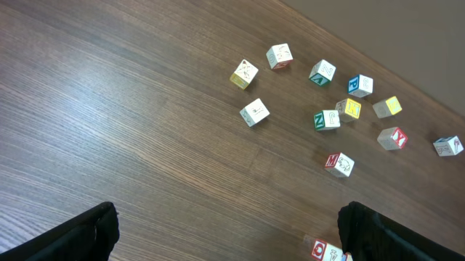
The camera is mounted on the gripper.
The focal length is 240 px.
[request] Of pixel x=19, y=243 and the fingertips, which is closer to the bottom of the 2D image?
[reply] pixel x=19, y=243
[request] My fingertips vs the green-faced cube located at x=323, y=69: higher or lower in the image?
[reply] lower
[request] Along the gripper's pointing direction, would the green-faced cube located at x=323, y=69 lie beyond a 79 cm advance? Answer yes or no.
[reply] no
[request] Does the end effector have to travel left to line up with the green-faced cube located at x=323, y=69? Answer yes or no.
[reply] no
